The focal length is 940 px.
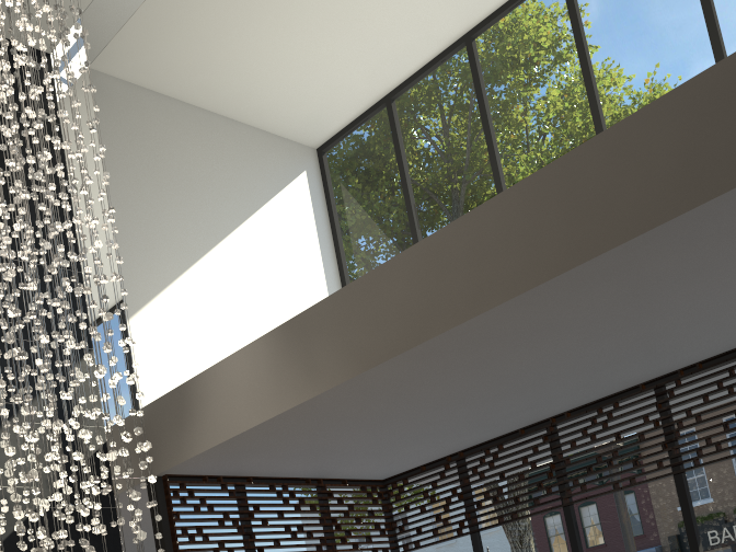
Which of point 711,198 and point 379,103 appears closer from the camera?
point 711,198

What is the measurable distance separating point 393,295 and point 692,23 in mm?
3108

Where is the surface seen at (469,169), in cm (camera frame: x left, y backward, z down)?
(-79, -794, -79)

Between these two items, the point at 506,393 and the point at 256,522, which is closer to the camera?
the point at 506,393

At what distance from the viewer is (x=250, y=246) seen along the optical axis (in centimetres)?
807

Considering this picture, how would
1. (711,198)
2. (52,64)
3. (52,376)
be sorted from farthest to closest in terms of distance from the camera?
(52,64), (52,376), (711,198)

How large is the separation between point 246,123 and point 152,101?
0.95m

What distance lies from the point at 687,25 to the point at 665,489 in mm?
2990

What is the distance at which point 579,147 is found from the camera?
4431 millimetres

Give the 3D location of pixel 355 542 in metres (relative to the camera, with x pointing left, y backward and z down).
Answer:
(0.09, -7.36, 2.09)

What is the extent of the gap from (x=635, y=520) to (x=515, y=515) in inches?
37.9

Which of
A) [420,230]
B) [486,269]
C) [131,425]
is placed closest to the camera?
[486,269]

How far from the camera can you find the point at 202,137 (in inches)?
323

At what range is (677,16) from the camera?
22.7ft

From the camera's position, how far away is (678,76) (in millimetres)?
6825

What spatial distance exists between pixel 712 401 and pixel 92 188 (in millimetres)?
4510

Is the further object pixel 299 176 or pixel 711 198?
pixel 299 176

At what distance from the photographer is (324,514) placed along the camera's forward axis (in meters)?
7.31

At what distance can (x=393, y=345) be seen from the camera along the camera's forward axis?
500 cm

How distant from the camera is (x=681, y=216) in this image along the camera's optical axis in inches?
159

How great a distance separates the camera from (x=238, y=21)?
7.52 metres

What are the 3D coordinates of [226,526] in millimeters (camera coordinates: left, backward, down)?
(1011, -6527, 1732)

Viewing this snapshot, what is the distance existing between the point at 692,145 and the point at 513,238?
874 millimetres
